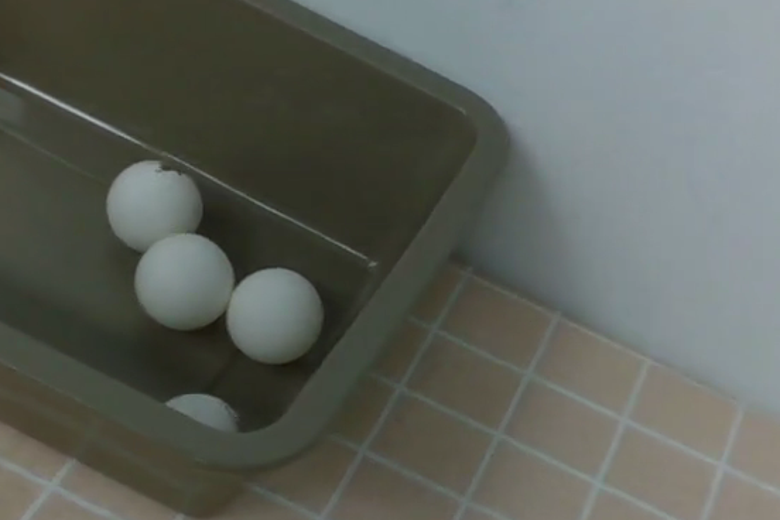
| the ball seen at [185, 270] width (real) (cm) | 4 |
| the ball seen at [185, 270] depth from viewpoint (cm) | 53 |
